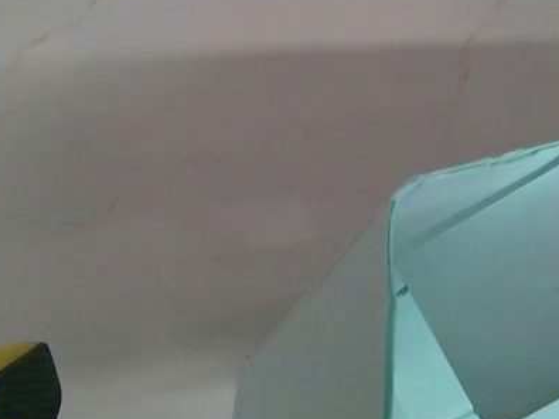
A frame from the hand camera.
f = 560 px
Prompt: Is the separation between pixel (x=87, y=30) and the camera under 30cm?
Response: yep

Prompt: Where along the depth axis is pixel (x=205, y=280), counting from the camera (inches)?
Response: 8.0

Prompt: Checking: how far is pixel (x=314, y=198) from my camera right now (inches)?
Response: 8.7

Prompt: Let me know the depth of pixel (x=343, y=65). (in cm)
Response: 23.9

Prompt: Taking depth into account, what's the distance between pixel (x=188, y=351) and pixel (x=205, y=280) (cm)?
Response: 2.4

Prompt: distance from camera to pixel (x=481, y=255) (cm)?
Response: 10.3

